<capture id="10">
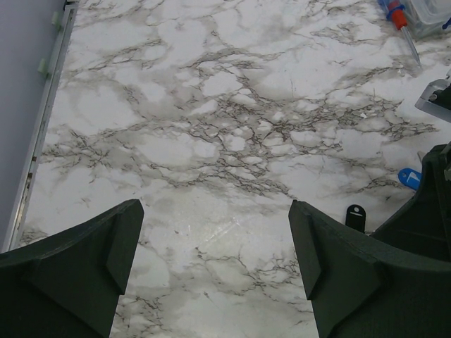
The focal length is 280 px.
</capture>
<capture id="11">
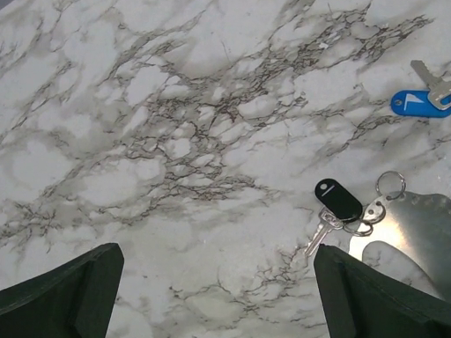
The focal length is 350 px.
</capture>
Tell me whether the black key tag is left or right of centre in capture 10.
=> Right
